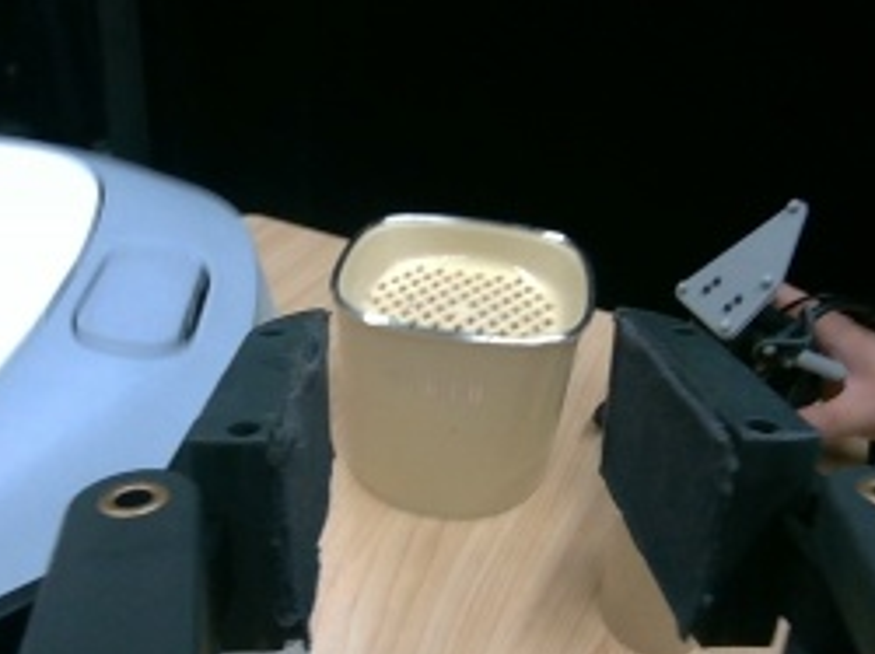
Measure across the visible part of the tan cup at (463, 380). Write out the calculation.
True size: about 18.8 cm
Opposite edges: (463, 218), (463, 515)
Size in the image = 515 - 218 = 297 px
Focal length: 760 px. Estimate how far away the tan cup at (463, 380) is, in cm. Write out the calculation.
Distance = focal length * true size / size in the image = 760 * 18.8 / 297 = 48.1 cm
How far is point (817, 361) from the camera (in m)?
0.427
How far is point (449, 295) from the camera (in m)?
0.460
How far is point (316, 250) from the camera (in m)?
0.731
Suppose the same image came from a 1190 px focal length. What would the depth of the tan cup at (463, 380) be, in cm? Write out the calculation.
Distance = focal length * true size / size in the image = 1190 * 18.8 / 297 = 75.3 cm
